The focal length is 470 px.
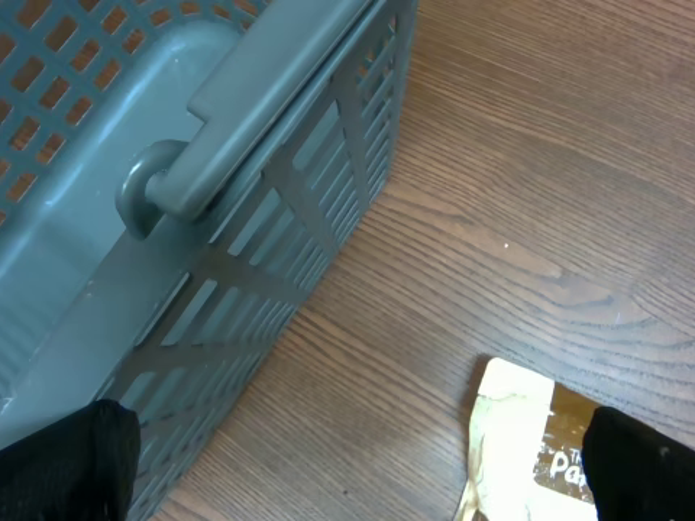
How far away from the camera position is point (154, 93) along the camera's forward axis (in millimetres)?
396

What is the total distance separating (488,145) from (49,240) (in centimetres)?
36.1

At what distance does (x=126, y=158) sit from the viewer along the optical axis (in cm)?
38.8

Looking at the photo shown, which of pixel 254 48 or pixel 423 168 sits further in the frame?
pixel 423 168

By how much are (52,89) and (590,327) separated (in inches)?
16.73

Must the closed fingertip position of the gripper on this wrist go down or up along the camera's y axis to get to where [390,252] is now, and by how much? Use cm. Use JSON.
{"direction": "up", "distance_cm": 4.0}

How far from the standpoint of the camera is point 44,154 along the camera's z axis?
367mm

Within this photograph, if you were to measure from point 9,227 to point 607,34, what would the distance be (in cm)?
50.2

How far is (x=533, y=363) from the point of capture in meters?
0.334

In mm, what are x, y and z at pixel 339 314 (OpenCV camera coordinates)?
(-6, 42, 361)

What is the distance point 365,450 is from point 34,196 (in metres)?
0.323

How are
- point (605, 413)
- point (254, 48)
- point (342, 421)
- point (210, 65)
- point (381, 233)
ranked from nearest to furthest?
point (605, 413) < point (254, 48) < point (342, 421) < point (381, 233) < point (210, 65)

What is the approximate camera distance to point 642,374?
0.322m

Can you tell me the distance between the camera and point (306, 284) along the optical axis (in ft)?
1.007

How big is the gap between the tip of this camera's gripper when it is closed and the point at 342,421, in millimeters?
264

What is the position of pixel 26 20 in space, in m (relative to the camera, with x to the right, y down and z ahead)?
(-0.204, -0.153, 0.300)

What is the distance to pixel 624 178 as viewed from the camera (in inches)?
13.80

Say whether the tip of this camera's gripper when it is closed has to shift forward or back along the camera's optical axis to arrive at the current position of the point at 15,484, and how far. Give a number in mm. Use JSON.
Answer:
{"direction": "back", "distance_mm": 29}

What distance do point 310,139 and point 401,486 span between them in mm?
266

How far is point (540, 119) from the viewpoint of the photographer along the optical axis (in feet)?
1.211

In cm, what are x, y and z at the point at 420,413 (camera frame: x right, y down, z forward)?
(5.3, 11.0, 33.8)

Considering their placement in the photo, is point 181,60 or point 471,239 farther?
point 181,60

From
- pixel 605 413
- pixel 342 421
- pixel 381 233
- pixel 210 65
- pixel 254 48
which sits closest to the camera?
pixel 605 413

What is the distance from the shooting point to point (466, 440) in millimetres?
330

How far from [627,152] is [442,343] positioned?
8.04 inches

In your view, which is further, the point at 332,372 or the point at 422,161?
the point at 422,161

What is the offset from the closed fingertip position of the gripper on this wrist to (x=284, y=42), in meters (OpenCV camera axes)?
(-0.016, -0.086, 0.018)
